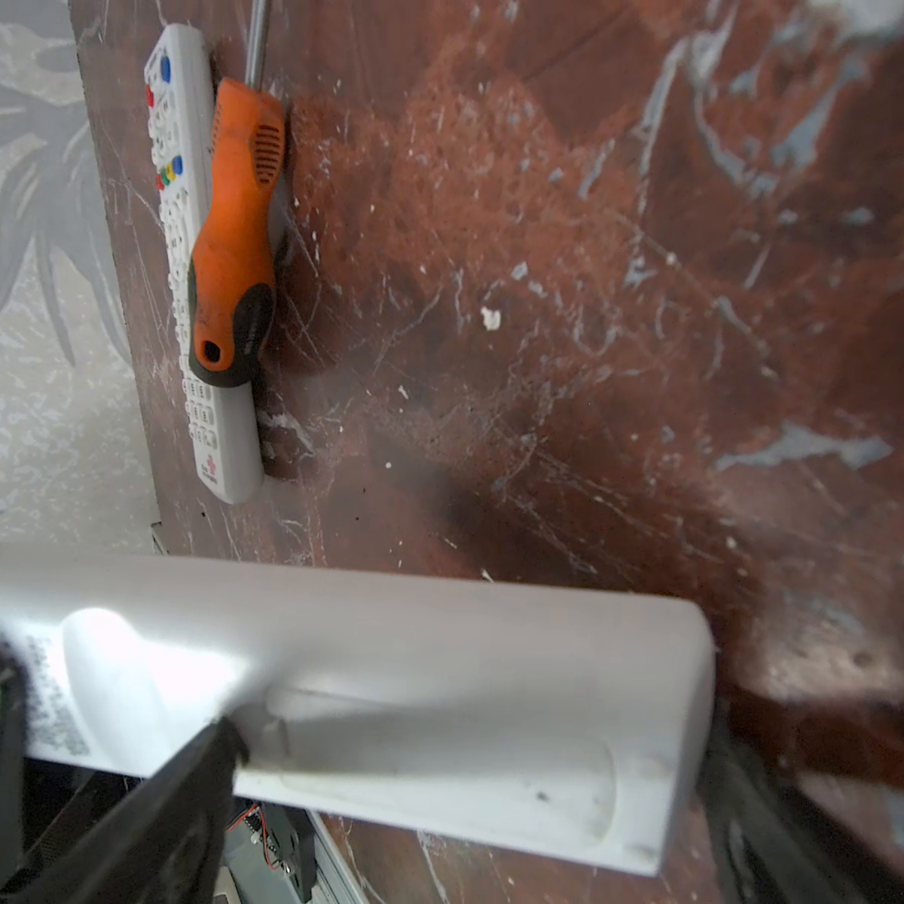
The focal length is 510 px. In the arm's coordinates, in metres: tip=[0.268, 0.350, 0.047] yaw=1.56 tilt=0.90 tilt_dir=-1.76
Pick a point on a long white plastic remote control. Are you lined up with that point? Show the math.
Long white plastic remote control: pixel (419, 650)
Spot straight below the gripper: (453, 747)
Gap right in the picture ≈ -0.001 m
Gap up in the picture ≈ 0.023 m
Picture right, in the arm's axes = (cos(yaw), sin(yaw)) = (cos(1.56), sin(1.56)) = (0.011, 1.000)
Picture up, in the arm's axes = (-sin(yaw), cos(yaw)) = (-1.000, 0.011)
Move = gap right · picture right + gap up · picture up = -0.001 · (0.011, 1.000) + 0.023 · (-1.000, 0.011) = (-0.023, -0.001) m
New position = tip + move = (0.268, 0.350) + (-0.023, -0.001) = (0.245, 0.349) m
Distance to move = √((-0.023)² + (-0.001)²) = 0.023 m
Lined up (within 0.02 m)? 0.023 ≥ 0.02, so no
